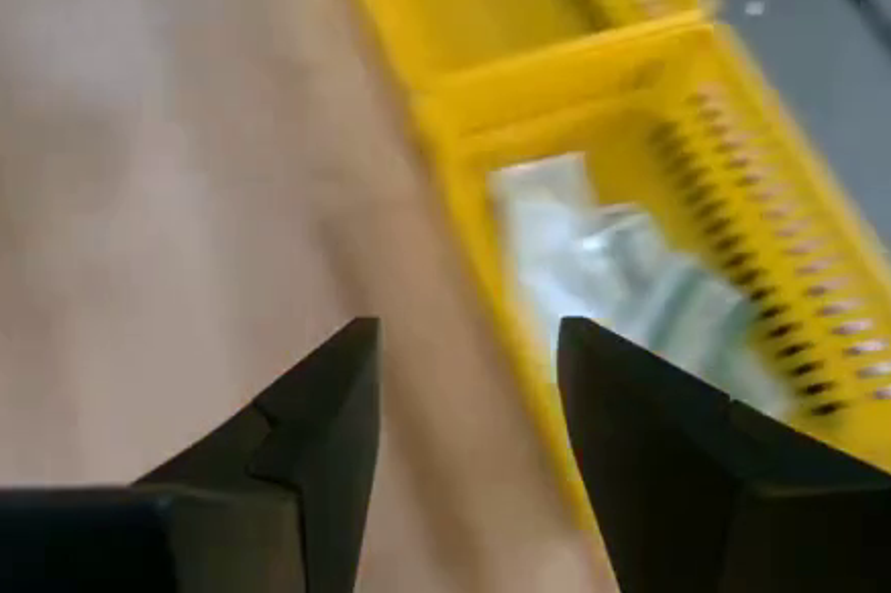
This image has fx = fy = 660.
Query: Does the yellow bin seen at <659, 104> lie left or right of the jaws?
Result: Right
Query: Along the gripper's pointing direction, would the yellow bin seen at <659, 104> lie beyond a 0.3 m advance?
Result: No
